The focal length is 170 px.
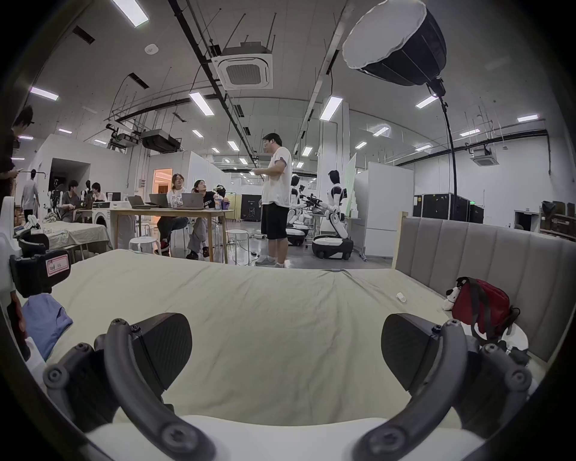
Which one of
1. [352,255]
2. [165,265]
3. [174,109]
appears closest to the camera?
[165,265]

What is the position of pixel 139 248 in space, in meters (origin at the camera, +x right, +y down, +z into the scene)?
(-1.523, 0.185, 1.311)

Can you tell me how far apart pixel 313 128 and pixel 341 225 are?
519.4 cm

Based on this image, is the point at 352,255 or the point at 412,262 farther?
the point at 352,255

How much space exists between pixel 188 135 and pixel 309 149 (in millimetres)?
5578

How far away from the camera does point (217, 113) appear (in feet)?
17.798

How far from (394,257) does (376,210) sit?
2.072m

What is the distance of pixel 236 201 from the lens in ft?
24.649

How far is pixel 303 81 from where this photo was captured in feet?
12.791

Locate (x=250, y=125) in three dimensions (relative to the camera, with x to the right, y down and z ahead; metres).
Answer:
(-1.750, -4.831, 6.748)

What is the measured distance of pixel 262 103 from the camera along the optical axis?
5.344 metres

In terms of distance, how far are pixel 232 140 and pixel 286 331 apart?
7650 millimetres

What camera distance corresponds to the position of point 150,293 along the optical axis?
47.1 centimetres

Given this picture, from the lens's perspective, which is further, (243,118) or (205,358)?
(243,118)

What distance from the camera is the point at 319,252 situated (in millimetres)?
2862

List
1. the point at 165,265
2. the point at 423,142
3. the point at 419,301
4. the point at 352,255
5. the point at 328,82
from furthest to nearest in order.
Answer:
1. the point at 423,142
2. the point at 328,82
3. the point at 352,255
4. the point at 165,265
5. the point at 419,301

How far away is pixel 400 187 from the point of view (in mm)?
2655

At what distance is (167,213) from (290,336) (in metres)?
1.792

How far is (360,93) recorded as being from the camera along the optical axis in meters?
4.088

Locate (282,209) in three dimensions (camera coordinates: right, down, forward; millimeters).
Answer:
(-70, -236, 1938)

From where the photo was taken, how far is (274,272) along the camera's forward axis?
2.850 ft

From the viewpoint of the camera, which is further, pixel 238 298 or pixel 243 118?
pixel 243 118

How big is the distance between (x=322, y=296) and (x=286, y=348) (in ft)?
1.034
